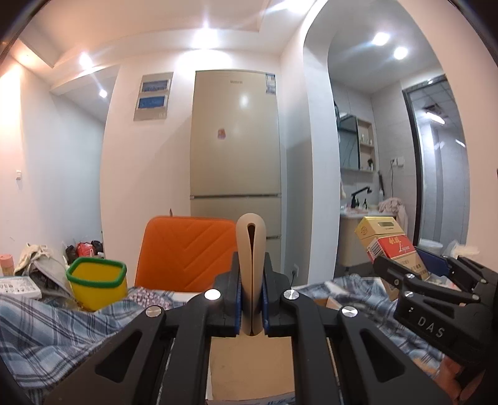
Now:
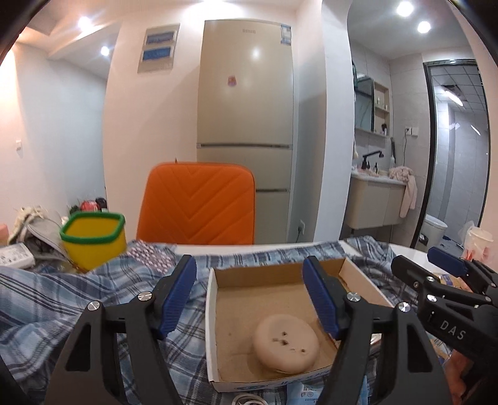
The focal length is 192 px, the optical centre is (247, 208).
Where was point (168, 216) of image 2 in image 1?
[165, 266]
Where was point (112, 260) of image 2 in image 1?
[116, 303]
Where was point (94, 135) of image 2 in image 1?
[91, 177]
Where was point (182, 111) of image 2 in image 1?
[176, 161]
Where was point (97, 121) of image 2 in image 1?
[94, 164]
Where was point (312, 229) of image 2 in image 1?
[306, 272]
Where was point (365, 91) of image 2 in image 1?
[350, 128]
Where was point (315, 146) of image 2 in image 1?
[303, 191]
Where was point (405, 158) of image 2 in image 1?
[393, 189]
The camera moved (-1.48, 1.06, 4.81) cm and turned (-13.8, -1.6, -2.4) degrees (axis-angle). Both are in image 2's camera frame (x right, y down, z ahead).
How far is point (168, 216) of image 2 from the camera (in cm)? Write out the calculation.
In image 1: (165, 266)
Lens distortion: too large to triangulate
Estimated depth ≈ 51.9 cm
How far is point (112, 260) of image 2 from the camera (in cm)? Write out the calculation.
In image 1: (116, 303)
Lens distortion: too large to triangulate
Estimated depth ≈ 26.6 cm
